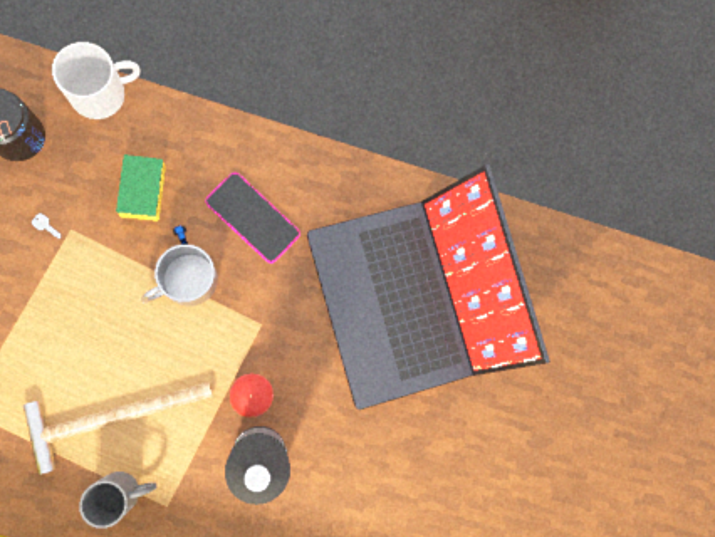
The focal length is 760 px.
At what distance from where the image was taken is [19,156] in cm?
124.7

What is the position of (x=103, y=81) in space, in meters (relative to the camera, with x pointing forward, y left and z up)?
(1.305, 0.432, 0.318)

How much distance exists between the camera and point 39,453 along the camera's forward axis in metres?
1.19

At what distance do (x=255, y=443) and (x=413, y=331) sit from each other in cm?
38.7

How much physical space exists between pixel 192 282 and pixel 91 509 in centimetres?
38.0

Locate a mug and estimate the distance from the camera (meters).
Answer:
[91,76], 1.303 meters

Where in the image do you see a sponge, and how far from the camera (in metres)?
[141,187], 1.254 metres

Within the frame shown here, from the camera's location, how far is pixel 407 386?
128.7 cm

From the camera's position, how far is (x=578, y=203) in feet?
7.71

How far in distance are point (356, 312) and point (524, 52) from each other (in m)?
1.44

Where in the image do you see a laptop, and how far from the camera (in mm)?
[427,292], 1313 mm

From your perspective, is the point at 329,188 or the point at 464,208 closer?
the point at 464,208

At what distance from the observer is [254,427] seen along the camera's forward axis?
4.099 ft

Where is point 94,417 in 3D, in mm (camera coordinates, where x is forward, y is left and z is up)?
(1211, 413, -234)

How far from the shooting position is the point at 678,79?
245.2 cm

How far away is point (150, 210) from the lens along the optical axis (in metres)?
1.25

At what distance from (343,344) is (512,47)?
1.48m

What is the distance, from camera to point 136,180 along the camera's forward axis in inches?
49.39
